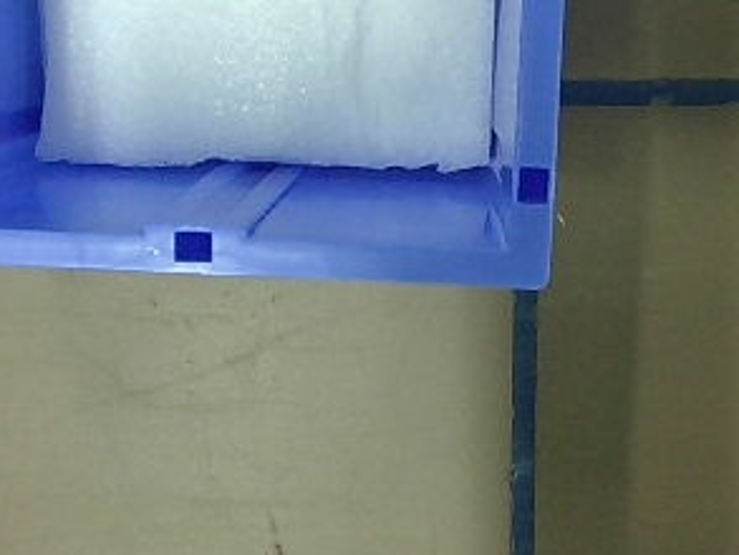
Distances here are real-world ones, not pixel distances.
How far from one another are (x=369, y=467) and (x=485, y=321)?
7.9cm

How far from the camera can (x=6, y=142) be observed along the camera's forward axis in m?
0.416

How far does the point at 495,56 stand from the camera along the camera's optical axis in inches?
16.51

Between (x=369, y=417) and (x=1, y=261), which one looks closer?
(x=1, y=261)

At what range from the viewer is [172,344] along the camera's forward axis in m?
0.484

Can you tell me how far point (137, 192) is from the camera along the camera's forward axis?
0.401m

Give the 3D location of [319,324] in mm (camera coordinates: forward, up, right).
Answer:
(479, -19, -20)

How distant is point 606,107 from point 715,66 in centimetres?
4.5

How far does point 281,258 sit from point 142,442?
0.192 metres

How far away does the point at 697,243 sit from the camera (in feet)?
1.520

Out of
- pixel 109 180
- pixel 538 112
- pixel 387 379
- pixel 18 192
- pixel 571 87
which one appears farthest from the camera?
pixel 387 379

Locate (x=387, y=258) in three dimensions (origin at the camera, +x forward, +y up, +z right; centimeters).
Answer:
(33.0, 0.5, 0.5)

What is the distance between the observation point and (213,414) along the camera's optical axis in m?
0.490

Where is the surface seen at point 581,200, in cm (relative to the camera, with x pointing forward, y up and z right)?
(46.2, 3.1, 8.4)

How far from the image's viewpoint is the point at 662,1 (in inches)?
17.47

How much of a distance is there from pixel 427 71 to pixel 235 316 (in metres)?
0.131

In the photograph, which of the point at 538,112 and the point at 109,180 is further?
the point at 109,180

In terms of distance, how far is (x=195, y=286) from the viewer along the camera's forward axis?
0.479 m

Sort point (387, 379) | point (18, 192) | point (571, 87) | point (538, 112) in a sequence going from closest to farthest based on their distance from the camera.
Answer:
point (538, 112) < point (18, 192) < point (571, 87) < point (387, 379)

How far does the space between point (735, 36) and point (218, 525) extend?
0.290 m

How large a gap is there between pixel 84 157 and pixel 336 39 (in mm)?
103

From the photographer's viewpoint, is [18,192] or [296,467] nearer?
[18,192]

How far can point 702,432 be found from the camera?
18.89 inches
